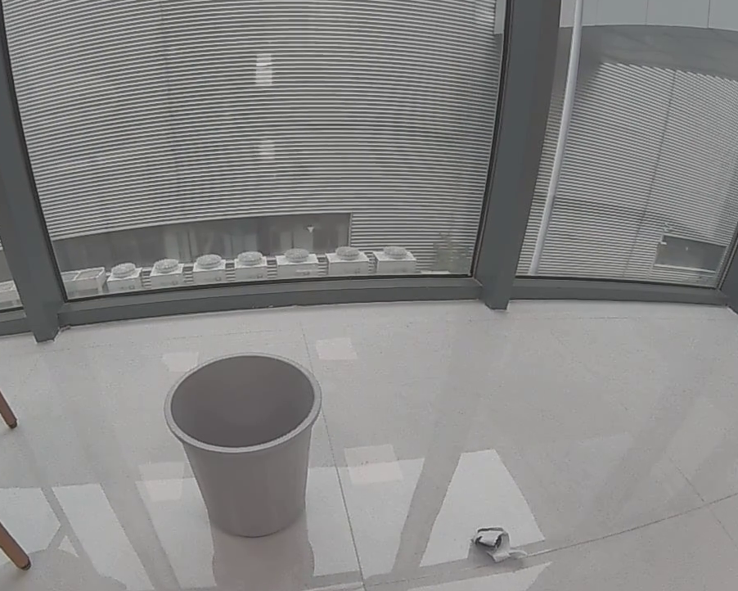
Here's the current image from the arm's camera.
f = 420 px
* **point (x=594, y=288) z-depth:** 162.7 cm
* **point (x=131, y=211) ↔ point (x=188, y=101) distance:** 36.3 cm
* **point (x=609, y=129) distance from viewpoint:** 143.8 cm
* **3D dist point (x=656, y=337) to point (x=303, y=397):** 139.6 cm
